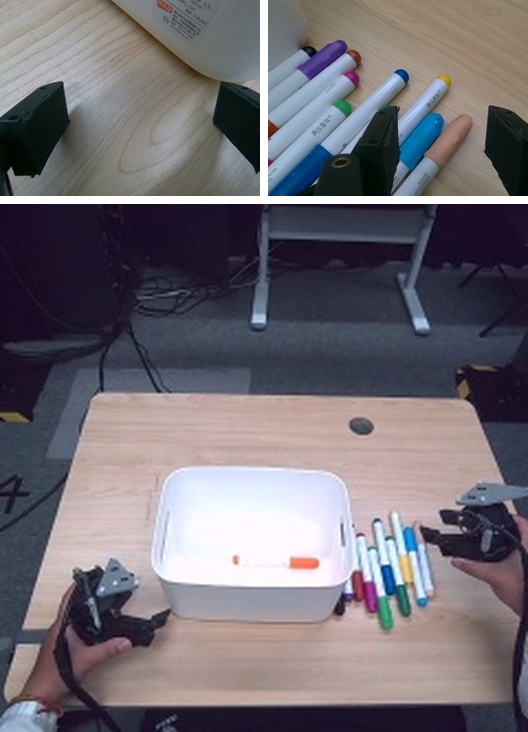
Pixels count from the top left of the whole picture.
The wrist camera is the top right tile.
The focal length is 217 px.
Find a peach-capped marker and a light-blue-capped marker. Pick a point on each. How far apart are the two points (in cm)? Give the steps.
Peach-capped marker: pixel (448, 136), depth ≈ 16.1 cm
Light-blue-capped marker: pixel (423, 137), depth ≈ 15.9 cm
Gap across the image ≈ 1.8 cm
Depth gap = 16.1 - 15.9 = 0.2 cm
Straight-line distance = √(gap across the image² + depth gap²) = √(1.8² + 0.2²) = 1.8 cm
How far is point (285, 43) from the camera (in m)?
0.176
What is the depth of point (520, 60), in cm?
21.8
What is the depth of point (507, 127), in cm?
8.2
